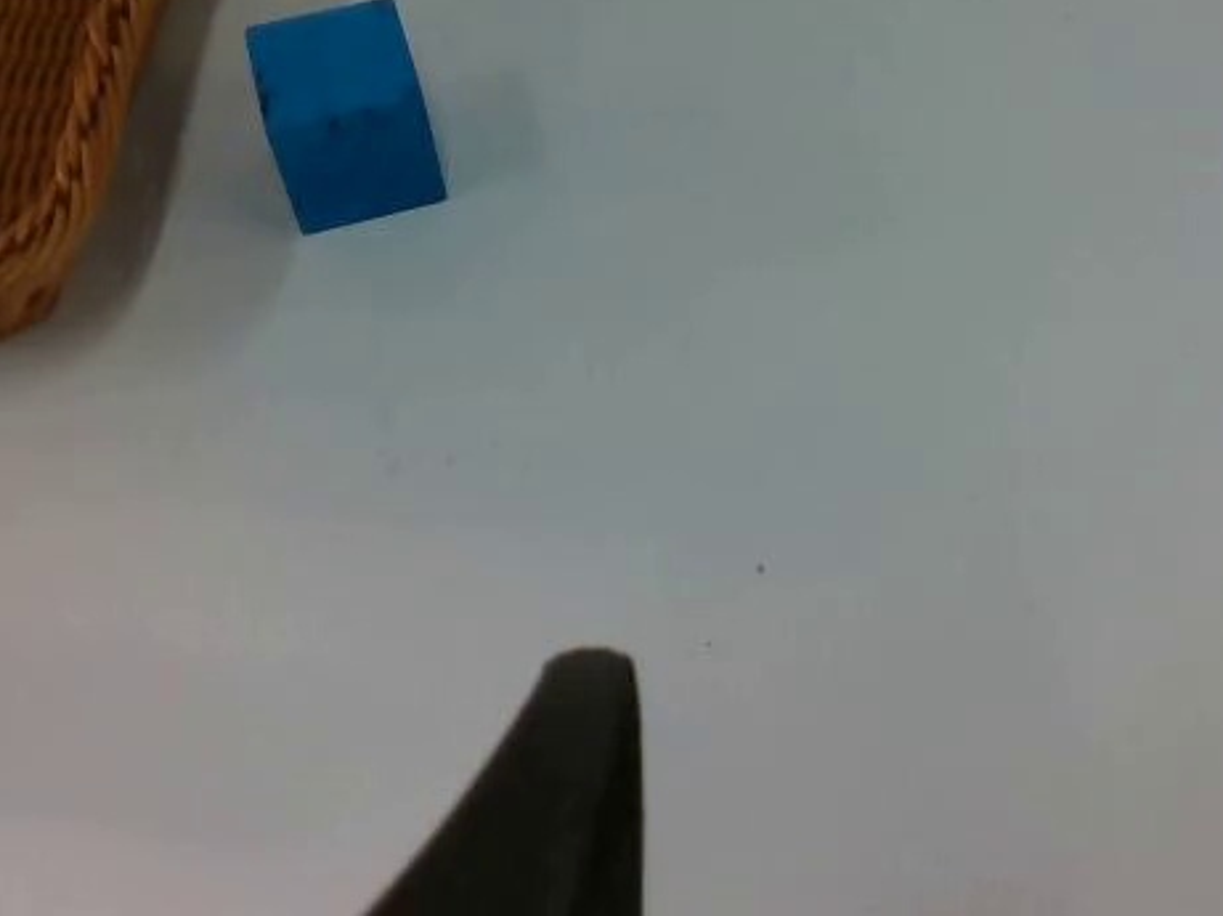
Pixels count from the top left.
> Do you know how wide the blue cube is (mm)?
Around 49 millimeters
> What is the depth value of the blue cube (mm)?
Around 500 millimeters
